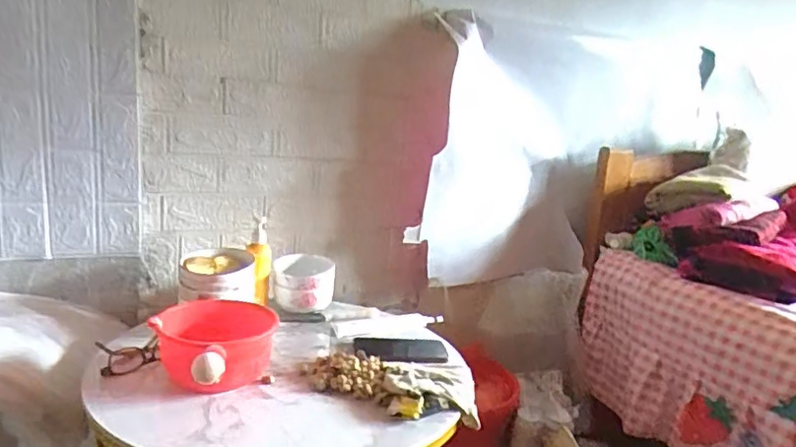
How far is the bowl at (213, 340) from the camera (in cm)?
84.2
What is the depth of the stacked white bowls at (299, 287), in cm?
114.4
